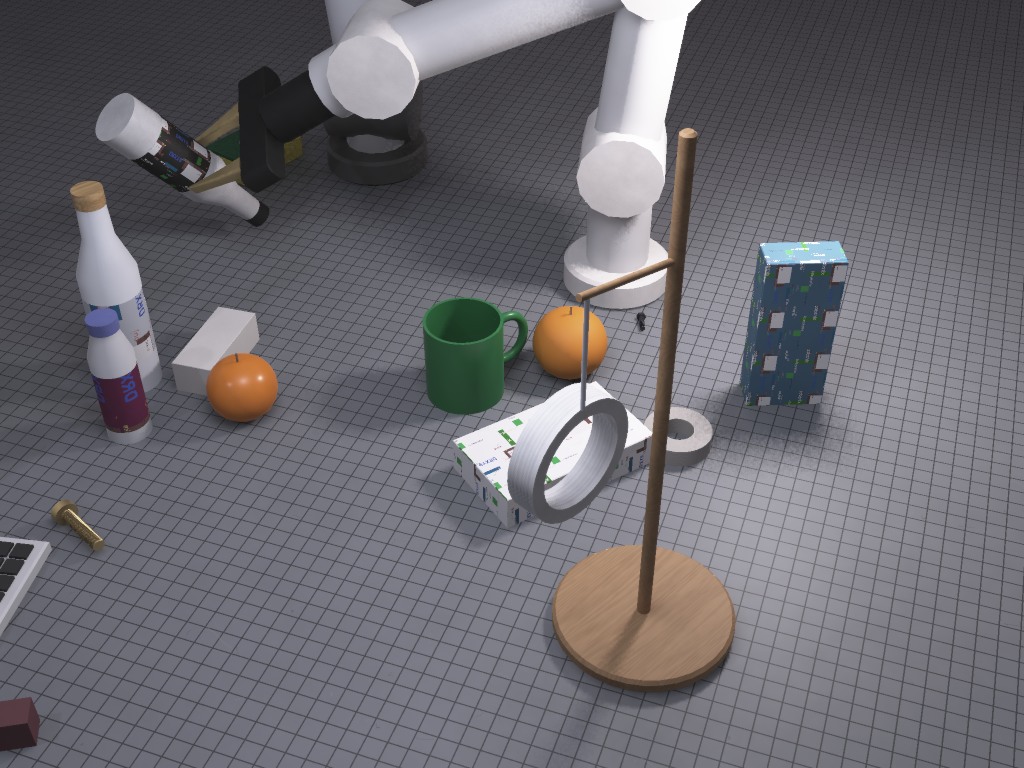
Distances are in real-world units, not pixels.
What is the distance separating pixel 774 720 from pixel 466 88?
1171mm

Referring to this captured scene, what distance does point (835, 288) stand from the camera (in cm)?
119.7

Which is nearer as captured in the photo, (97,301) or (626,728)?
(626,728)

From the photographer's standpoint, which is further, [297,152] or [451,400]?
[297,152]

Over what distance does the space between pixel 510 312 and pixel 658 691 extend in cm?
44.4

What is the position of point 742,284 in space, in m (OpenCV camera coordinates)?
(0.271, -0.117, 1.460)

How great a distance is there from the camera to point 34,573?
110.0 cm

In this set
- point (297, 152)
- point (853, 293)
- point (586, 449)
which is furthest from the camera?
point (297, 152)

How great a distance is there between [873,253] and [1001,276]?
149mm

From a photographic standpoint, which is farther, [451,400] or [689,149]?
[451,400]

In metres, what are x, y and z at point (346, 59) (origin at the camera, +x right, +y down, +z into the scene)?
(-0.171, -0.334, 1.278)

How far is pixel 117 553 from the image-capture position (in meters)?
1.128

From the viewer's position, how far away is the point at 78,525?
44.58 inches

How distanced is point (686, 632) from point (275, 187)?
89.2 centimetres

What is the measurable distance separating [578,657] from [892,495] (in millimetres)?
369

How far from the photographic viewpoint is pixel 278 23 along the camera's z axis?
2.064 metres

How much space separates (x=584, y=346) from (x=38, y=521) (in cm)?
62.8

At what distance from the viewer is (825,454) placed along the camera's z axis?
4.029 feet

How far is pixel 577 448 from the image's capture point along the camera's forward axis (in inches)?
46.51

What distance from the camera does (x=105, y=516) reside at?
1165 millimetres

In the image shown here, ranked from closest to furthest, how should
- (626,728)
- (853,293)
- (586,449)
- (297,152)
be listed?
1. (586,449)
2. (626,728)
3. (853,293)
4. (297,152)

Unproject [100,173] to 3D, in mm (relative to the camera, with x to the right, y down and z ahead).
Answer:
(-555, -284, 1673)

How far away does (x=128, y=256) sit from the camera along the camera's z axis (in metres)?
1.232
